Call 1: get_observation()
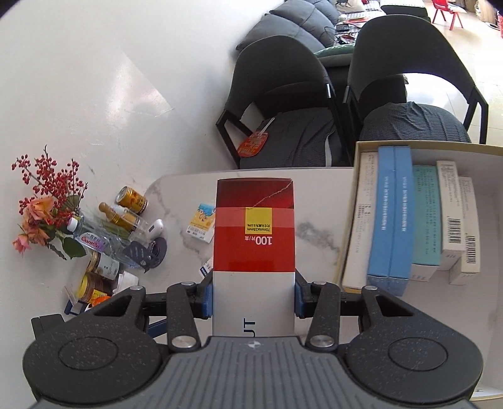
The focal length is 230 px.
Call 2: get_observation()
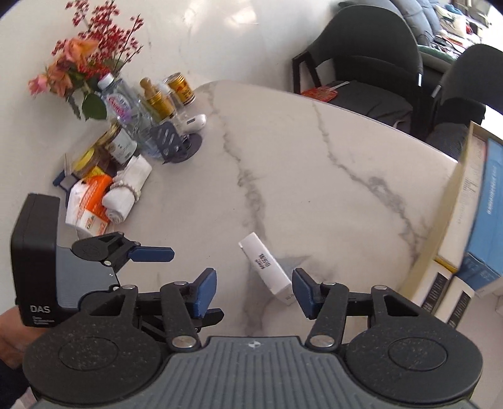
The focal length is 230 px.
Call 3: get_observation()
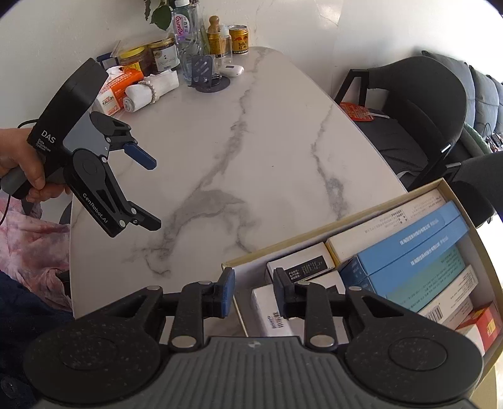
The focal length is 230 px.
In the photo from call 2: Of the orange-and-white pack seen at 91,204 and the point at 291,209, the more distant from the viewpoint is the orange-and-white pack seen at 91,204.
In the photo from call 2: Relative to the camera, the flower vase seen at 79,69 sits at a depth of 10.7 in.
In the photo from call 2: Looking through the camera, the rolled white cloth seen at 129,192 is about 16.1 in away.
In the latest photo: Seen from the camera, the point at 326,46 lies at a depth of 32.1 in.
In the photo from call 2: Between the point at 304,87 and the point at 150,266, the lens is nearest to the point at 150,266.
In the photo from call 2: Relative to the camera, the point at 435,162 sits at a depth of 11.3 in.
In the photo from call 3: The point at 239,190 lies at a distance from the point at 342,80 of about 41.1 in.
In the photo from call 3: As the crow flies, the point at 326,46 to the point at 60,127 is 43.1 in.
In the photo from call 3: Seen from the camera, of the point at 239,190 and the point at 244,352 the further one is the point at 239,190.
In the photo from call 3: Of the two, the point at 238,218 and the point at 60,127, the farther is the point at 238,218.
